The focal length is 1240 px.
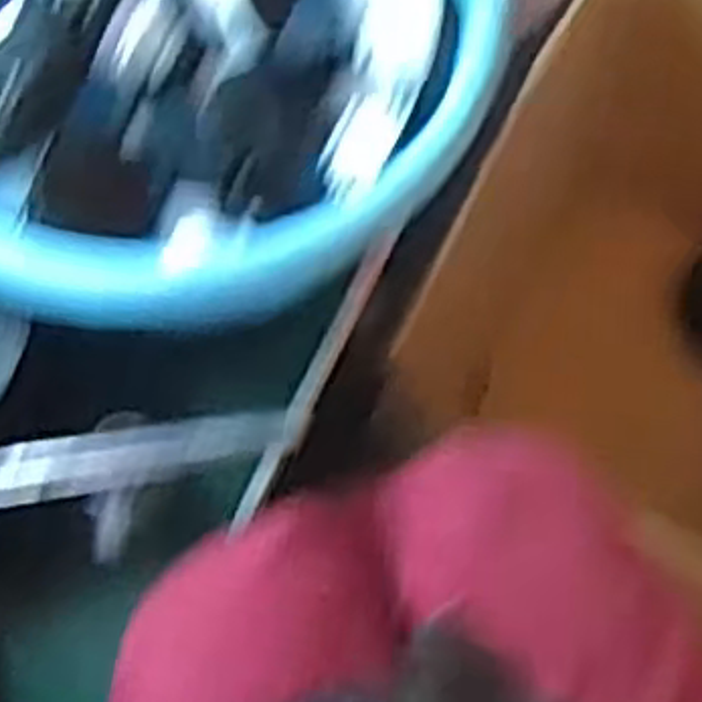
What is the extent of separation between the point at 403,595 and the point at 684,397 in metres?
0.600

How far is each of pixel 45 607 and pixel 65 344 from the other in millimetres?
135

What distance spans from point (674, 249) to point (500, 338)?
6.80 inches

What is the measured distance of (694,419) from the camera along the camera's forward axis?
1.137 m

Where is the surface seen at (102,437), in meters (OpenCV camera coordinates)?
(-0.130, 0.045, 0.644)

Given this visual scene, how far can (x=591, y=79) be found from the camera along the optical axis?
1.095 m

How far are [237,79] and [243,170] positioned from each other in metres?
0.056

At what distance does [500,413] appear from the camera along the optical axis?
1.157m

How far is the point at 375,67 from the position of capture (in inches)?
27.71

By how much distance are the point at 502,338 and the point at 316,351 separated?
0.446m

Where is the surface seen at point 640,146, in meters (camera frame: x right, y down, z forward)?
(0.255, -0.182, 1.106)

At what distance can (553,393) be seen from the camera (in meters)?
1.155

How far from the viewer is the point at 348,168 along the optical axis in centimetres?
71.1

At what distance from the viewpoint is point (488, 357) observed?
1.150 m

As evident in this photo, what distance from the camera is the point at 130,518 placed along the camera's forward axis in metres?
0.675

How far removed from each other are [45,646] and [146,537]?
0.257 feet

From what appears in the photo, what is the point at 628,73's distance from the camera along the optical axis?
3.552ft

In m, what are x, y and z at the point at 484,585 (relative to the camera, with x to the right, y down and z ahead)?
(0.060, 0.106, 0.585)
